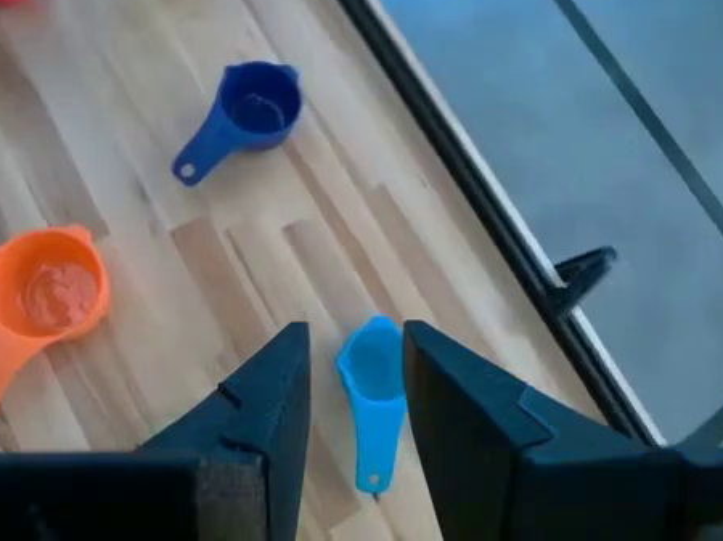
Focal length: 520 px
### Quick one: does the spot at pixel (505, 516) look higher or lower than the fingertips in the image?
Lower

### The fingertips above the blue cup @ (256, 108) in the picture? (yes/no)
No

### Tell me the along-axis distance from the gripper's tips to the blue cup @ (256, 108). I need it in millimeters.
429 millimeters

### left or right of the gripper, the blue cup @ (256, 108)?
Left

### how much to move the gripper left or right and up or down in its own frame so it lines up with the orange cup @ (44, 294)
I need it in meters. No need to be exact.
0.24 meters to the left, then 0.13 meters down

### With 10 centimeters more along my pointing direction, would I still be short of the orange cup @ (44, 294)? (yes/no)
Yes

